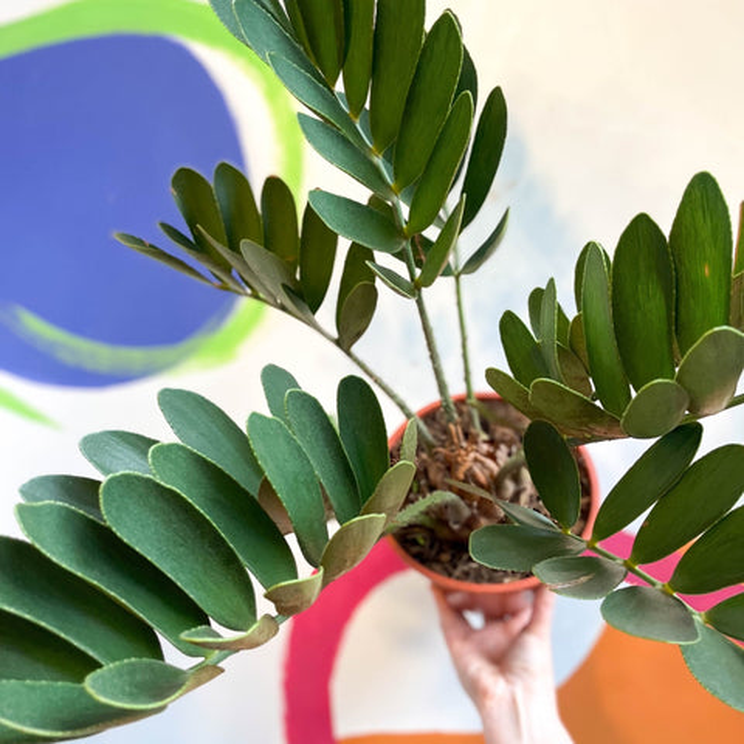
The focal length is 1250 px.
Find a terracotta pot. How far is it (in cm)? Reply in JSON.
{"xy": [506, 585], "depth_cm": 86.4}
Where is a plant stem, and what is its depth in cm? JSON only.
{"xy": [355, 361], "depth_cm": 81.3}
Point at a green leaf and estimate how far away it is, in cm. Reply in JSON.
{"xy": [110, 568], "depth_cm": 61.4}
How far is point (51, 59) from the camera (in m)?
1.185
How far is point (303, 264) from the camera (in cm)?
77.9
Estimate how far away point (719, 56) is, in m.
1.139
